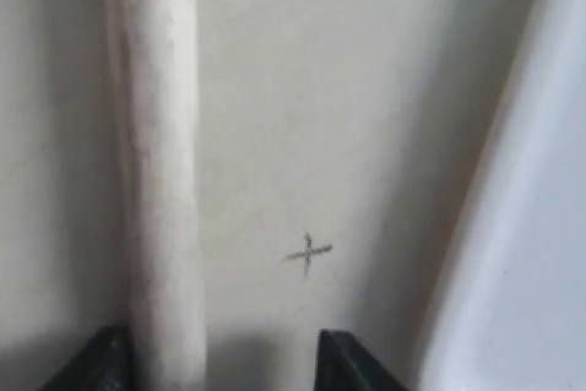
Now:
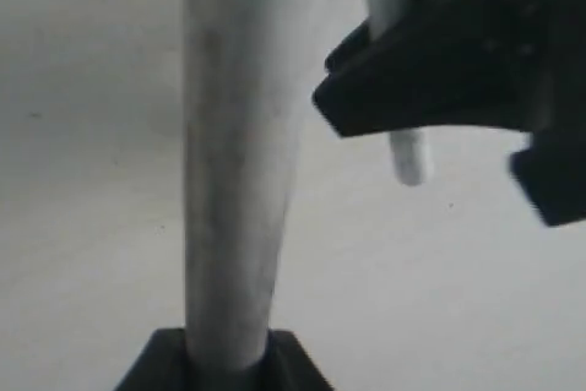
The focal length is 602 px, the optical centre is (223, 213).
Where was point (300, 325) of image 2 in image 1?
out of view
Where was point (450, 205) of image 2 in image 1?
out of view
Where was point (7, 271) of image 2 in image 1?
out of view
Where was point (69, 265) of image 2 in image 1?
out of view
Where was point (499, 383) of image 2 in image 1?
out of view
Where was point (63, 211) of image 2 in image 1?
out of view
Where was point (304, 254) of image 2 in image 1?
out of view
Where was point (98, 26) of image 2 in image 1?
out of view
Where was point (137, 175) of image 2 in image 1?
out of view
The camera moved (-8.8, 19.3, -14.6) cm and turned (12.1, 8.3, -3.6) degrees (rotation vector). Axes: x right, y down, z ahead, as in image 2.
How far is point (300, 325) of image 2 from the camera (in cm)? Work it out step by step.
In image 1: out of view, so can't triangulate
Depth by eye ~ 28.2 cm
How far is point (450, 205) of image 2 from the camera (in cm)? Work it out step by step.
In image 1: out of view, so can't triangulate
Depth by eye ~ 29.4 cm
